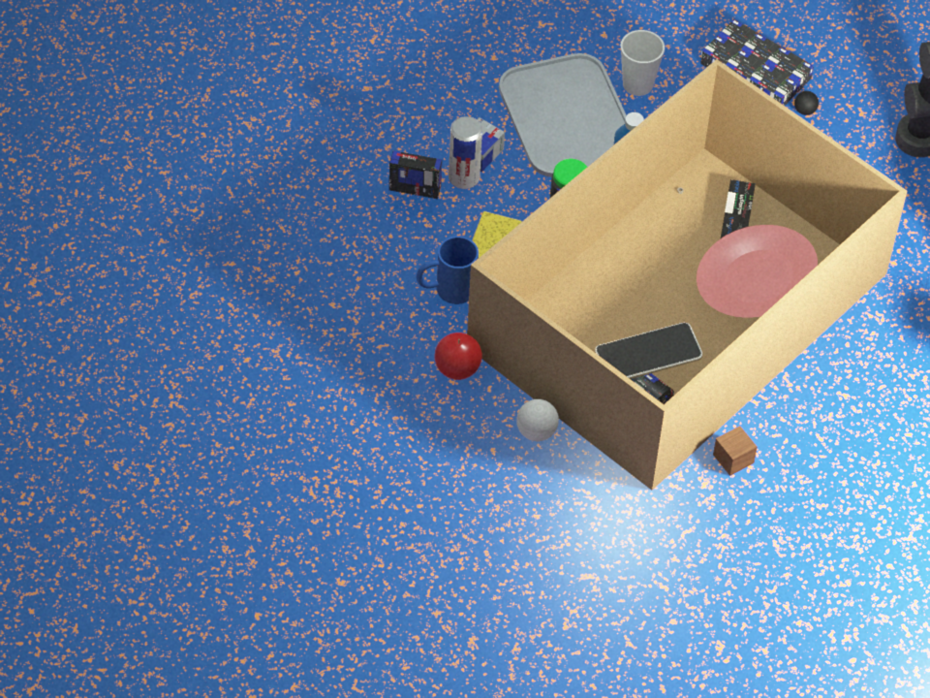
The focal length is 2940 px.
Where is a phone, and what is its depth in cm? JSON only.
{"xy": [652, 351], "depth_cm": 468.8}
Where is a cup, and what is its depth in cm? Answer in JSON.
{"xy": [640, 61], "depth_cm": 511.4}
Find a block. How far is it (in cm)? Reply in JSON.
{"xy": [734, 451], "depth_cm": 461.9}
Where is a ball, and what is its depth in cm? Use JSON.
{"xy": [806, 103], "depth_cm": 506.1}
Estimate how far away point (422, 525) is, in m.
4.575
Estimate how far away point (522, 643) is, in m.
4.457
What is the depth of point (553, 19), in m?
5.205
